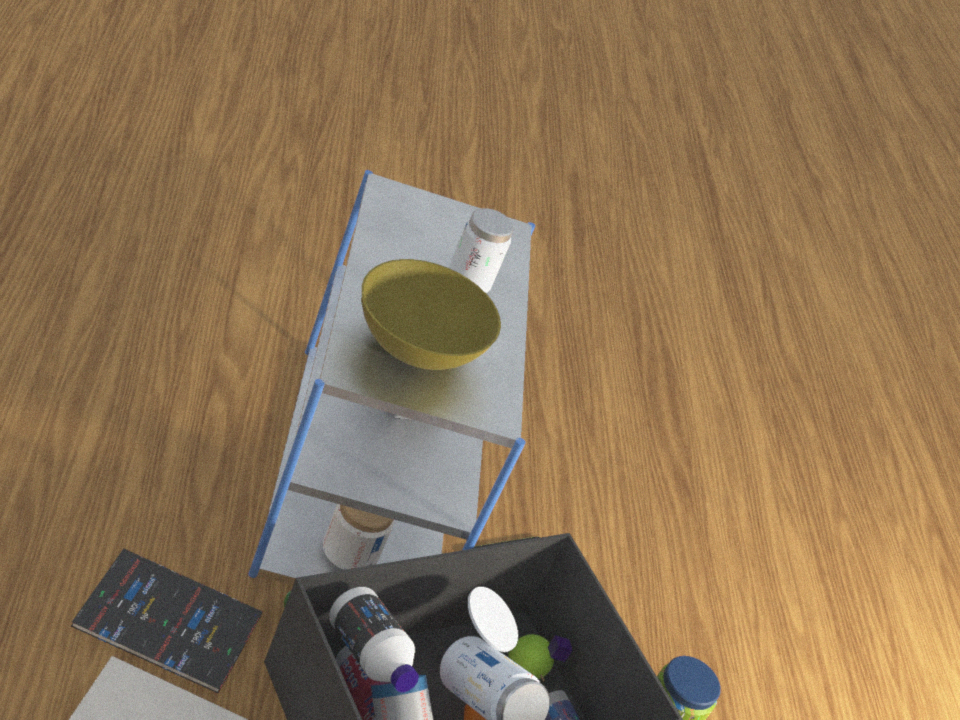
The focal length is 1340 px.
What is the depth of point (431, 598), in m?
1.76
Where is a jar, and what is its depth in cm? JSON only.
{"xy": [690, 687], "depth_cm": 176.2}
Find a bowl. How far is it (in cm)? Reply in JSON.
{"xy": [428, 314], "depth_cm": 172.4}
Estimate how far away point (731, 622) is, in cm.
202.4
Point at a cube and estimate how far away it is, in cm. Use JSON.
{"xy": [560, 648], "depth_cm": 176.1}
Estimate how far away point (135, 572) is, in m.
1.72
